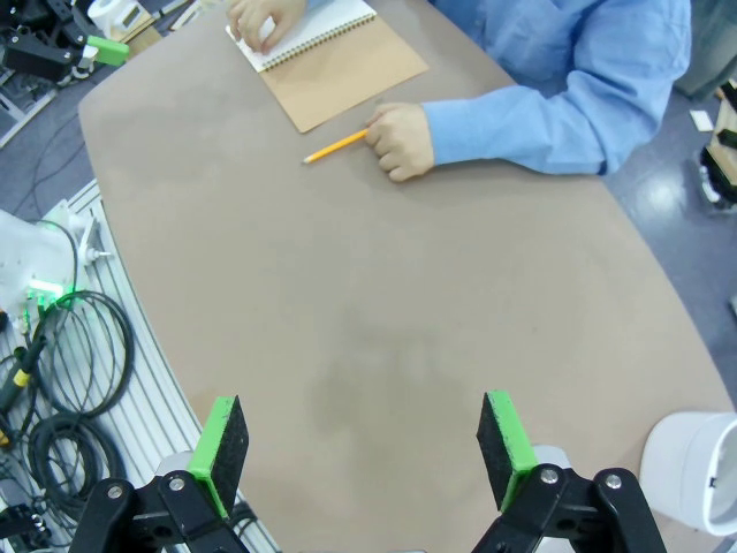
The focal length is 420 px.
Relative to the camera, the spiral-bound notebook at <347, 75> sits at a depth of 54.0 centimetres.
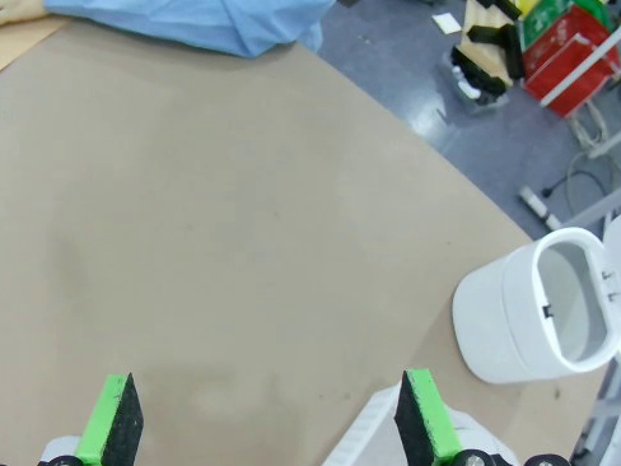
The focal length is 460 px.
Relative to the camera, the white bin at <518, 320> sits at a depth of 37.8 centimetres.
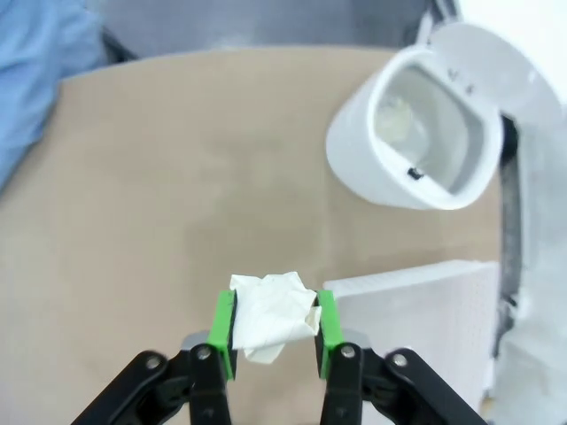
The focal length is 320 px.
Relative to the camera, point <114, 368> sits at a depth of 35.5 centimetres.
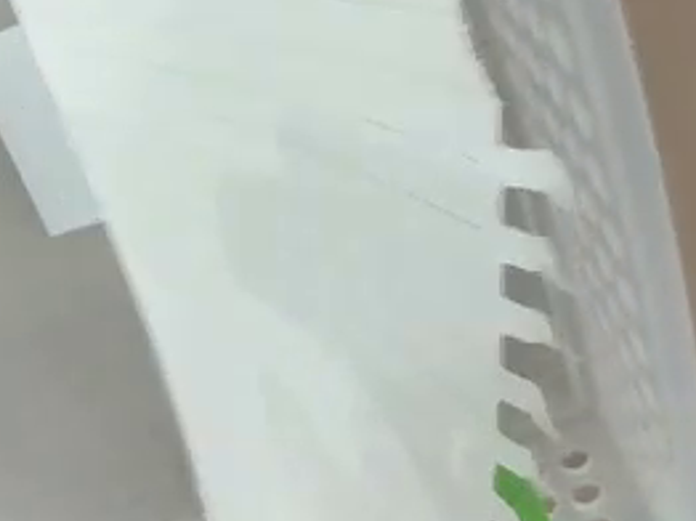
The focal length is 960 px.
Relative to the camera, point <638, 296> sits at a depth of 16.4 centimetres.
